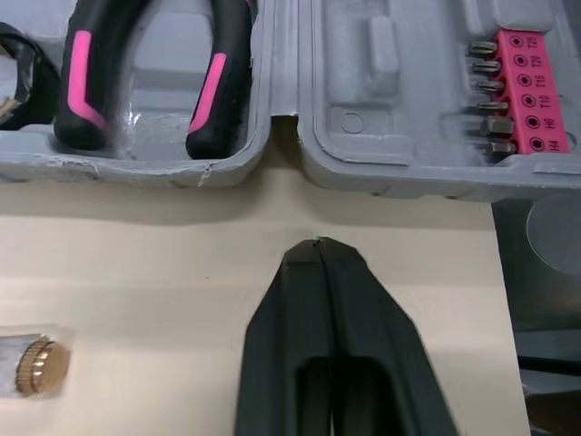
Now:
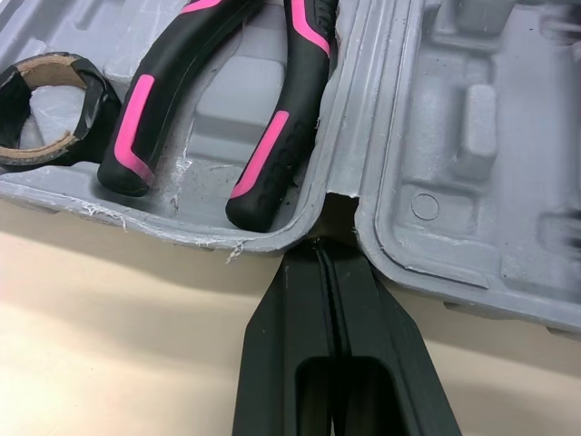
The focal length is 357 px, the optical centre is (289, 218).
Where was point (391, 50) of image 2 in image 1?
out of view
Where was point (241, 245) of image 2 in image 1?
moved
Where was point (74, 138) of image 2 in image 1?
moved
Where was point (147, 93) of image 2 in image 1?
moved
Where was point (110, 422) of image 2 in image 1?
out of view
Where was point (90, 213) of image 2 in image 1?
moved
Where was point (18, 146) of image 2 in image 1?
out of view
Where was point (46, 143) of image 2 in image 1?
out of view
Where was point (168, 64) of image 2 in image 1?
moved
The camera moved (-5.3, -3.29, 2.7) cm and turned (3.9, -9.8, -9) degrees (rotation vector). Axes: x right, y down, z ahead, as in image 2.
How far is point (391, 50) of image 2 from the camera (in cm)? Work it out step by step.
Same point in image 1: out of view, so can't triangulate
Estimated depth ≈ 9.6 cm
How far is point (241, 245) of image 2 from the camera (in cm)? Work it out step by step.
Same point in image 1: it moved, so can't triangulate
Estimated depth ≈ 7.9 cm
